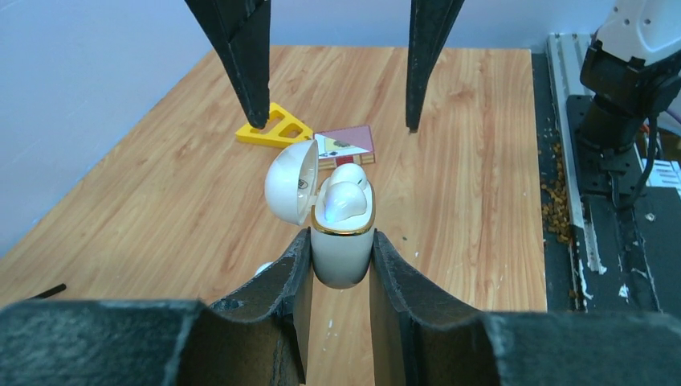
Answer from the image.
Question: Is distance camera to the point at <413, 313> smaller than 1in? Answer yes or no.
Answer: no

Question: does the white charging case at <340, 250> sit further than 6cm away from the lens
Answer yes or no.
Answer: yes

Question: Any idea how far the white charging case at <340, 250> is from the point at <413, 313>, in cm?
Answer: approx. 4.7cm

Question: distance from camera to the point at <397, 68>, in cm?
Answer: approx. 66.8cm

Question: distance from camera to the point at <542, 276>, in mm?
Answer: approx. 369mm

